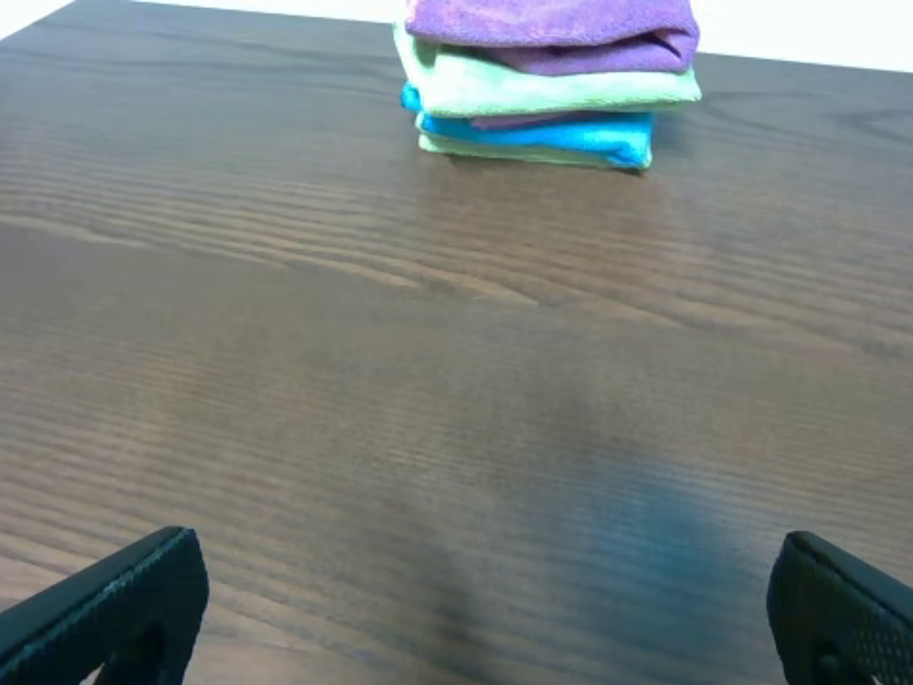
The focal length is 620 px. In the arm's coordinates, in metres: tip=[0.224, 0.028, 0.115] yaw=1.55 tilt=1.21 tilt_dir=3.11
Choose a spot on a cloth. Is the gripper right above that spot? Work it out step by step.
Cloth: at (466, 84)
Going straight down, the gripper lands: below the picture
Offset right in the picture ≈ -0.008 m
Offset up in the picture ≈ 0.302 m
Picture right, in the arm's axes = (cos(yaw), sin(yaw)) = (cos(1.55), sin(1.55)) = (0.021, 1.000)
Picture up, in the arm's axes = (-sin(yaw), cos(yaw)) = (-1.000, 0.021)
Move = offset right × picture right + offset up × picture up = -0.008 × (0.021, 1.000) + 0.302 × (-1.000, 0.021) = (-0.302, -0.002) m
Target = tip + move = (0.224, 0.028) + (-0.302, -0.002) = (-0.078, 0.026) m
Length of the move = √((-0.302)² + (-0.002)²) = 0.302 m
Lined up (within 0.02 m)? 0.302 ≥ 0.02, so no
